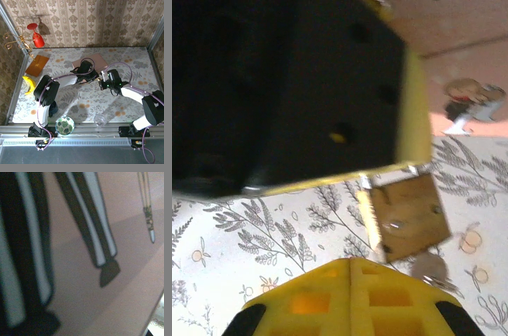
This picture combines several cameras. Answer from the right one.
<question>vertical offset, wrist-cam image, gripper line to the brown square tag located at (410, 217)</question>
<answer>0.018 m up</answer>
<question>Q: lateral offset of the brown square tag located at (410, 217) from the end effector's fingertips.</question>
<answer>0.021 m to the right</answer>
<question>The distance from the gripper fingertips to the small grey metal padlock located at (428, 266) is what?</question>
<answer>0.028 m</answer>
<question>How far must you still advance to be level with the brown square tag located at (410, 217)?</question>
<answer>0.007 m</answer>
